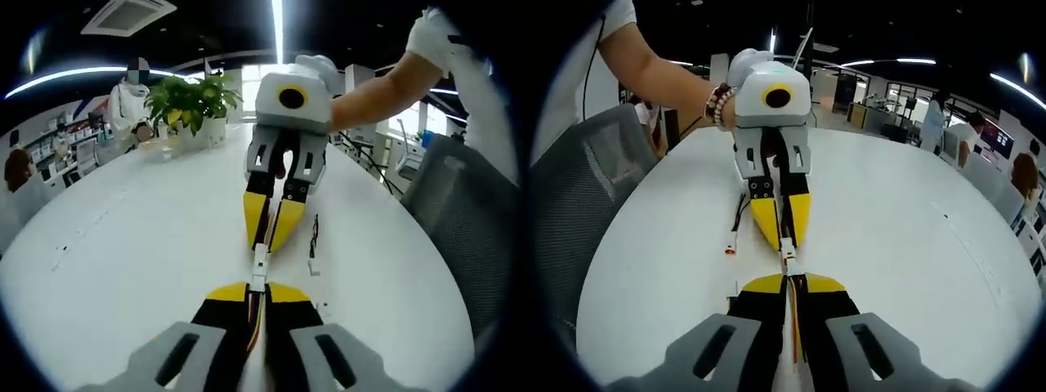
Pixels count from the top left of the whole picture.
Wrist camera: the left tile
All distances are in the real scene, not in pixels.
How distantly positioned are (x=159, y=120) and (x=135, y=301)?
25.58 inches

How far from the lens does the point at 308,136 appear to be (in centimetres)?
17.4

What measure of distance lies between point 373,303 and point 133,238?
29.1 centimetres

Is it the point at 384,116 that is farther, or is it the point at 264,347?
the point at 384,116

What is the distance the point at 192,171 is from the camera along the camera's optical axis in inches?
15.93

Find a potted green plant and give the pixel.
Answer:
[190,102]

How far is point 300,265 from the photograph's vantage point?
15.9cm

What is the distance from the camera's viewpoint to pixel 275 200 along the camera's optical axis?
27.0cm

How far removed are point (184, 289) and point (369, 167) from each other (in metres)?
3.690

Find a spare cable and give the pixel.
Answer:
(314, 245)

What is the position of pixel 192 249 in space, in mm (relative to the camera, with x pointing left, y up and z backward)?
(74, -52, -180)

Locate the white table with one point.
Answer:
[123,245]

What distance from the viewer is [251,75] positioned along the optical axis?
4.205 meters

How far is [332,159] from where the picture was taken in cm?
47.7

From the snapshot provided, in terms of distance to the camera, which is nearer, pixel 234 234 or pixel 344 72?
pixel 234 234

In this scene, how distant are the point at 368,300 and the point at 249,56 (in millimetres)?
5885

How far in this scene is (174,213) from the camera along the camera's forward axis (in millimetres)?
242

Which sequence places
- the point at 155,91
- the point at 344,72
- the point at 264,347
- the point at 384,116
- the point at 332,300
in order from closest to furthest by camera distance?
the point at 264,347 < the point at 332,300 < the point at 384,116 < the point at 155,91 < the point at 344,72

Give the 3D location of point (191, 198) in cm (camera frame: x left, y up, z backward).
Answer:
(11.8, 0.8, -28.2)

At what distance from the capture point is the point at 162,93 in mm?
440
